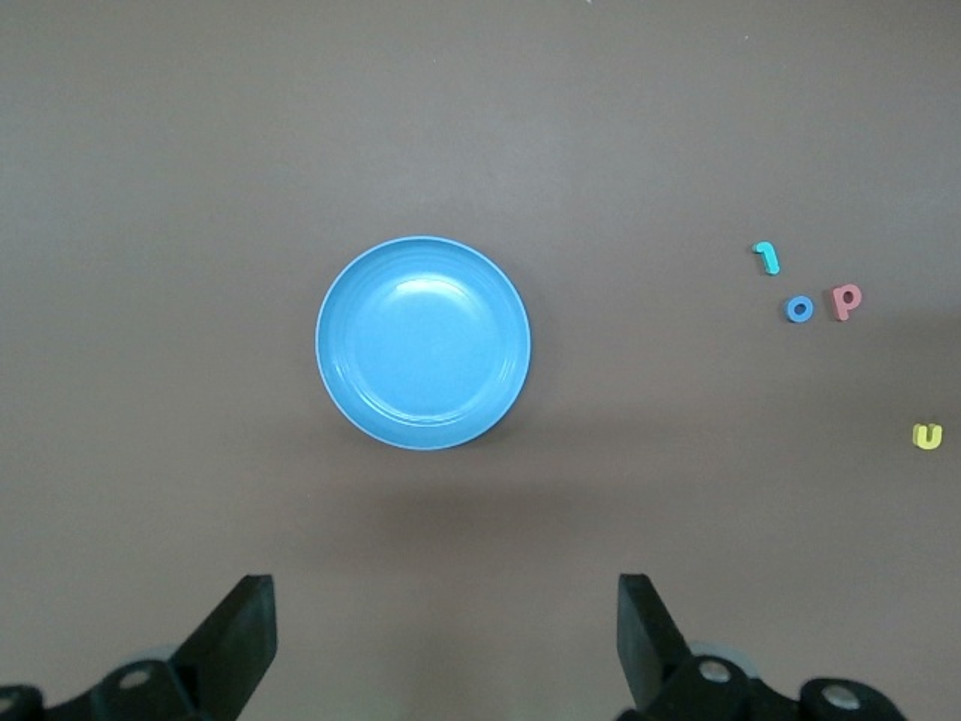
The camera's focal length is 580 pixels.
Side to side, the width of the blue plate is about 0.199 meters.
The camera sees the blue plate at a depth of 0.553 meters.
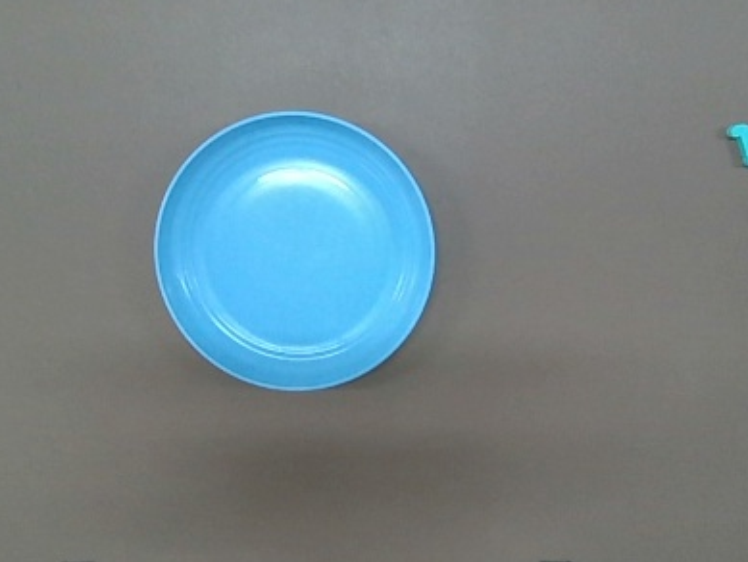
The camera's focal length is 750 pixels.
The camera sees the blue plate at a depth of 0.543 meters.
